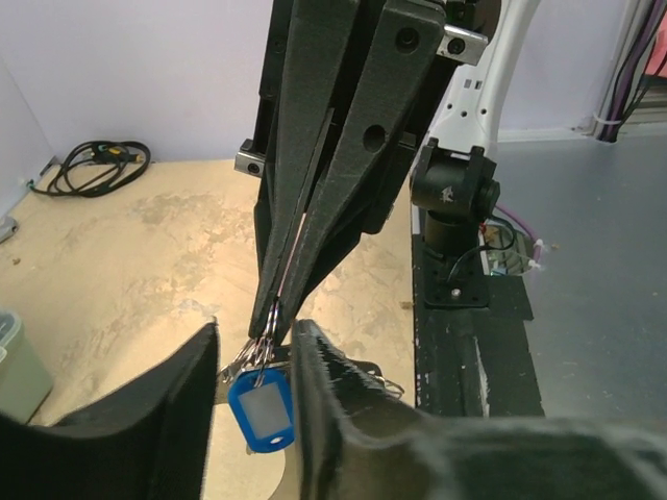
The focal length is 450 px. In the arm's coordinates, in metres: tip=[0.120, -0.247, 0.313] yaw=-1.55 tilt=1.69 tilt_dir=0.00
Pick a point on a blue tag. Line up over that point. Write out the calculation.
Blue tag: at (260, 403)
Where the gripper would land: (265, 346)
Error right in the picture: about -0.005 m
Error up in the picture: about -0.012 m
Picture right, in the arm's axes = (cos(yaw), sin(yaw)) = (cos(-1.55), sin(-1.55)) = (0.021, -1.000)
Picture up, in the arm's axes = (-sin(yaw), cos(yaw)) = (1.000, 0.021)
Move = error right * picture right + error up * picture up = -0.005 * (0.021, -1.000) + (-0.012) * (1.000, 0.021) = (-0.012, 0.005) m
Target = tip + move = (0.120, -0.247) + (-0.012, 0.005) = (0.108, -0.242) m
Distance to move = sqrt((-0.012)^2 + 0.005^2) = 0.013 m
Lined up to begin with (within 0.02 m)? 0.013 < 0.02, so yes
